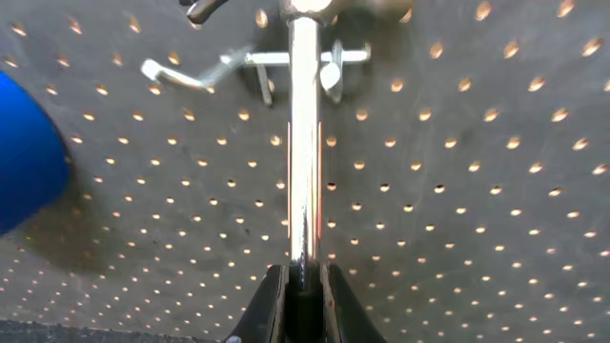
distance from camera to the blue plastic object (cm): 15.8
